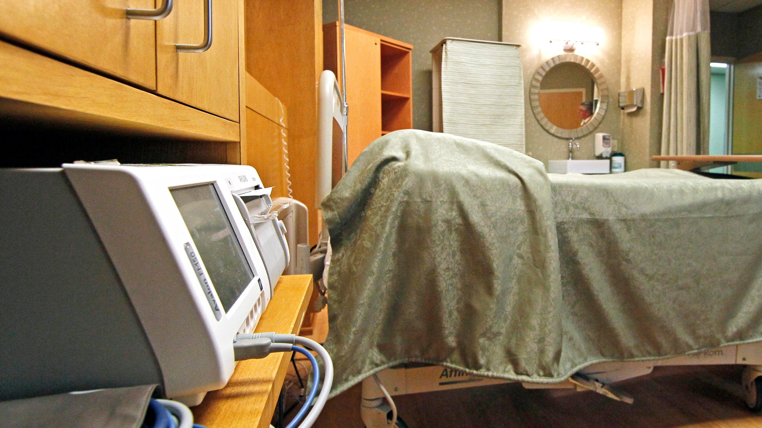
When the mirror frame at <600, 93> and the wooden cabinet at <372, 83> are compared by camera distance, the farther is the mirror frame.
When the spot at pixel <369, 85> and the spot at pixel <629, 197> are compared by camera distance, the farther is the spot at pixel <369, 85>.
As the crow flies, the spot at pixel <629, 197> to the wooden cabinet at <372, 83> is 2.43 metres.
